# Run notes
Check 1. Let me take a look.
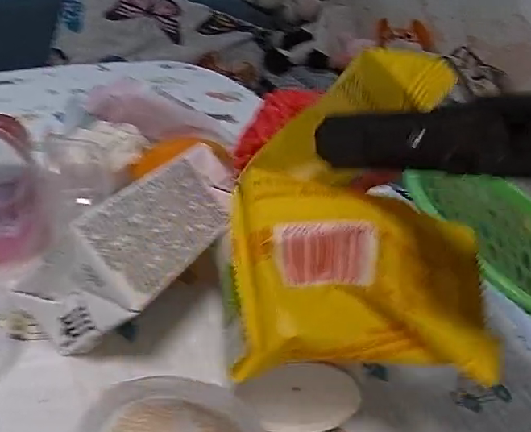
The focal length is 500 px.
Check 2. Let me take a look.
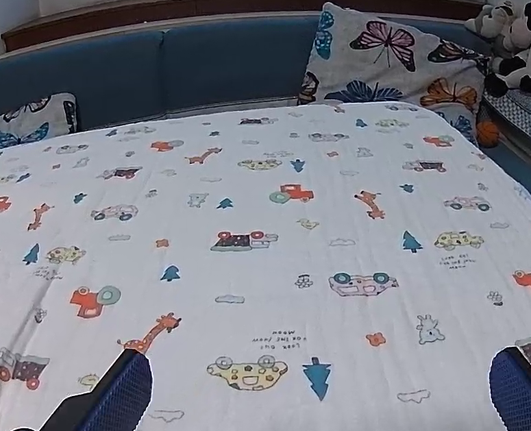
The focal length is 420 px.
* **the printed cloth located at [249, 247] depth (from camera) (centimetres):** 37
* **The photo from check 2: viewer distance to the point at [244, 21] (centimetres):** 125
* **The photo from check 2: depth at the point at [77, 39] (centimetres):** 129
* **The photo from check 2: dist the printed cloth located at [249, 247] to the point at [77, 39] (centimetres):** 131
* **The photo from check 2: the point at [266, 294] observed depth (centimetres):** 32
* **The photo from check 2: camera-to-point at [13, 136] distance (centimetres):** 115
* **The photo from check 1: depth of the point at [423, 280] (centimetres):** 15
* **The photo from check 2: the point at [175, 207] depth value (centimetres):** 43
